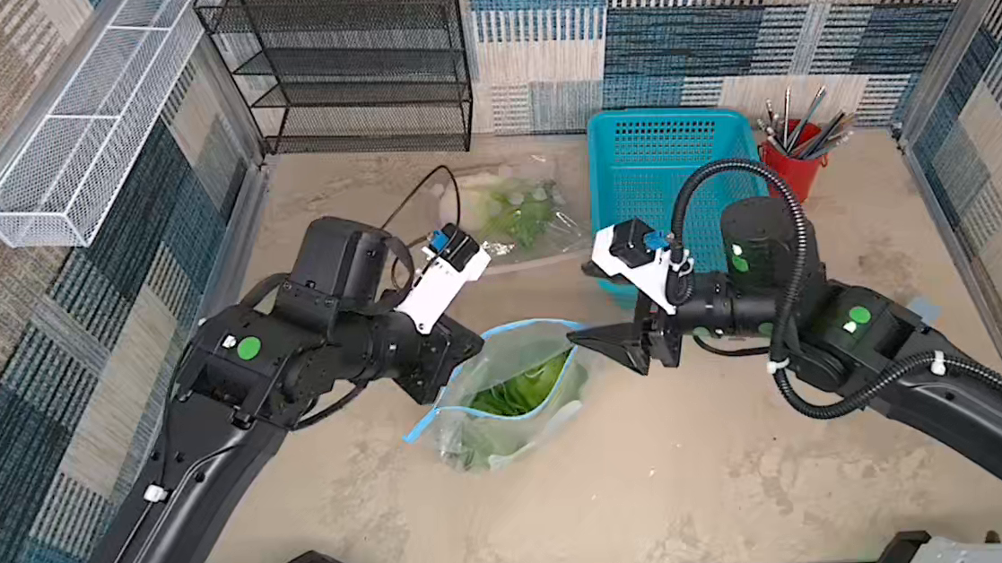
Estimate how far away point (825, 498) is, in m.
0.84
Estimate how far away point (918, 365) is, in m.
0.49
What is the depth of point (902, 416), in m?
0.50
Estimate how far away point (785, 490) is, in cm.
84.4
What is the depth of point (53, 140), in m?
0.73
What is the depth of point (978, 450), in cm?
47.1
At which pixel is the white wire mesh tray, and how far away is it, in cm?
(65, 186), 71.7 cm
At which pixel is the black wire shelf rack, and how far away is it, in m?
(318, 44), 1.109 m
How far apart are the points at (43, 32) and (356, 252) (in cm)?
53.8
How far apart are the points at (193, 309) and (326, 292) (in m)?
0.70
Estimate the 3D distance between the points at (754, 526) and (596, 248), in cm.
47.8
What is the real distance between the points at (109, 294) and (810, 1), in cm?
107.6
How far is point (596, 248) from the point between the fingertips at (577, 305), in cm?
10.9
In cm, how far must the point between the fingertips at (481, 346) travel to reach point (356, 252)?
21.1
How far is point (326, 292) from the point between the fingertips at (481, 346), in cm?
22.0
